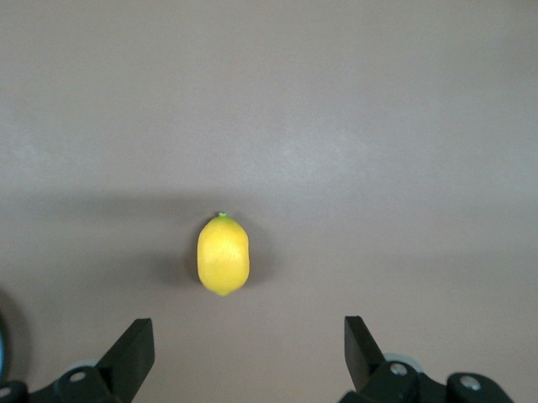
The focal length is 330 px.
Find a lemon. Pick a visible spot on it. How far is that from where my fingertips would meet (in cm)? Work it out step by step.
Where the fingertips would meet: pixel (249, 321), depth ≈ 16.4 cm
Lemon: pixel (223, 239), depth ≈ 35.2 cm
Ahead = object depth - fingertip depth = 35.2 - 16.4 = 18.8 cm
Right of the fingertips ≈ -4.1 cm
Down from the fingertips ≈ -2.0 cm
Distance = √(ahead² + right² + down²) = √(18.8² + (-4.1)² + (-2.0)²) = 19.3 cm
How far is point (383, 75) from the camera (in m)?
0.402
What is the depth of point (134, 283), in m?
0.396
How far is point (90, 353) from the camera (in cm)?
39.8
